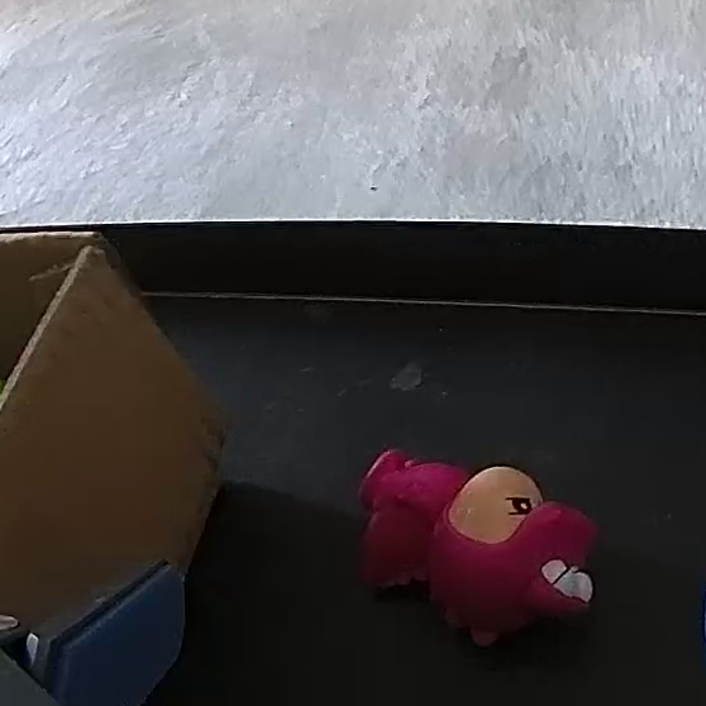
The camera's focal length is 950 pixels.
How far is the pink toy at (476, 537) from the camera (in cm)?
23.3
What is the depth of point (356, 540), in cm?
25.6
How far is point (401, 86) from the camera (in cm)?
42.6
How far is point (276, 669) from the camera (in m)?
0.234
